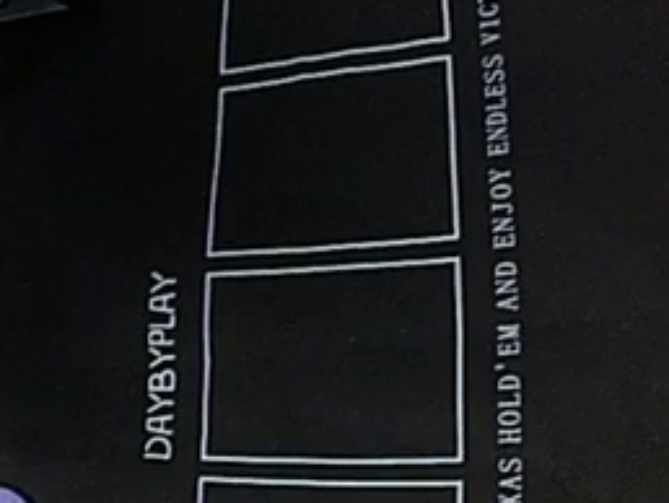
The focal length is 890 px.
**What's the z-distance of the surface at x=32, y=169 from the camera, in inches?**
about 14.7 in

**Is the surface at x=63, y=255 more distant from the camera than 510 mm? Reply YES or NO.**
NO

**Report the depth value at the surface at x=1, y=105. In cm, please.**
about 39.0 cm

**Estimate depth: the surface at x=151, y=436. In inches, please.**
about 12.8 in

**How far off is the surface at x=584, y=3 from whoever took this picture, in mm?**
about 309 mm

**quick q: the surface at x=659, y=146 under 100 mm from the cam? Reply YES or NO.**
NO

